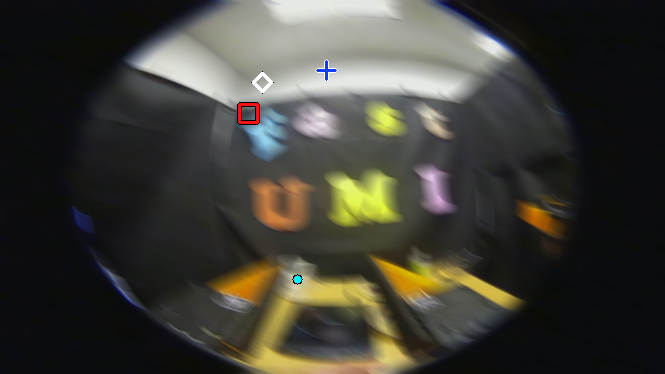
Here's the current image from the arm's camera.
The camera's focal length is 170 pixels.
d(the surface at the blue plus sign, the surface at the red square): 105.4 cm
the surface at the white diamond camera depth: 154.1 cm
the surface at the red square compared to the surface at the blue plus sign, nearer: the surface at the red square
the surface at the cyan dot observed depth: 54.0 cm
